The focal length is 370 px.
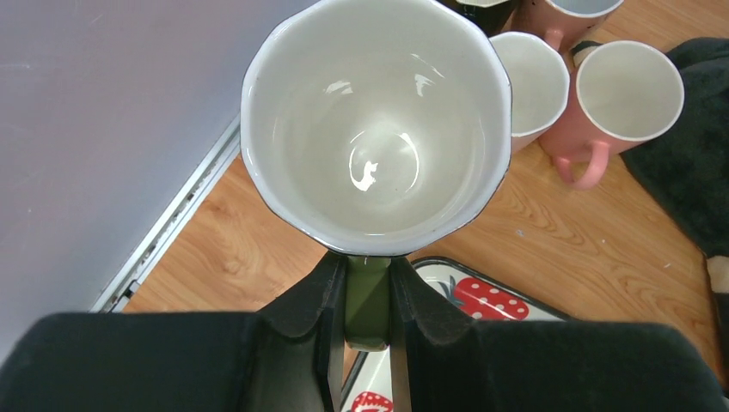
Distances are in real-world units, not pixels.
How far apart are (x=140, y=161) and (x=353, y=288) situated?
31.9cm

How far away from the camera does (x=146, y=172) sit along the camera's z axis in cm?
36.2

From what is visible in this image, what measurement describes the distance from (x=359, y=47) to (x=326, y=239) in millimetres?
63

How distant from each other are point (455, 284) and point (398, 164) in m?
0.247

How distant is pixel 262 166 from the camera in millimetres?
112

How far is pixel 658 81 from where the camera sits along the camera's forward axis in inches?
11.39

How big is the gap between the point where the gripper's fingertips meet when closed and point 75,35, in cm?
24.6

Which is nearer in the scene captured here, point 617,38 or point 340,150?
point 340,150

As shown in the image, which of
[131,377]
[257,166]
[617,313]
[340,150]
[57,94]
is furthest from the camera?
[617,313]

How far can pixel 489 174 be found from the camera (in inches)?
4.29

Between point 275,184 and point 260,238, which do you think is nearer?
point 275,184

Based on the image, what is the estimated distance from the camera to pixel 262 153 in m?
0.114

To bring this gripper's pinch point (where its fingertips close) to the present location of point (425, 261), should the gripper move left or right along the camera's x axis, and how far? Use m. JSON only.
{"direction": "right", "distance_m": 0.053}

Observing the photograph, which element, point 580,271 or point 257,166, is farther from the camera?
point 580,271

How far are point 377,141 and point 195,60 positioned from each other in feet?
0.906

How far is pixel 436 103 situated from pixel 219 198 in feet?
1.031

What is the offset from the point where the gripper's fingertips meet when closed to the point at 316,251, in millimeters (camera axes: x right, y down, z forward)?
(-54, 23, 223)

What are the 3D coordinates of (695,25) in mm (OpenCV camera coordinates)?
(354, -202, 401)

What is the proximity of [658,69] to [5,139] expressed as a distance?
46.8 centimetres

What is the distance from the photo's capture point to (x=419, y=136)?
13.4 centimetres

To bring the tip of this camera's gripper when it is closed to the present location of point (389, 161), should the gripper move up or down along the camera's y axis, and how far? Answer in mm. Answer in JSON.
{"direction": "up", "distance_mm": 36}

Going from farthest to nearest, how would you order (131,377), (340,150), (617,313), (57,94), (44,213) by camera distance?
(617,313), (44,213), (57,94), (340,150), (131,377)

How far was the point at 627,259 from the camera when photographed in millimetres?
362

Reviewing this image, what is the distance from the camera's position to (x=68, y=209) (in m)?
0.310

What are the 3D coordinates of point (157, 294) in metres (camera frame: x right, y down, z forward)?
(-0.214, 0.085, 0.370)

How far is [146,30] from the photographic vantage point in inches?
10.85

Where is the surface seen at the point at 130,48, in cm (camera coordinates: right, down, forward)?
(-17.9, -12.0, 27.2)
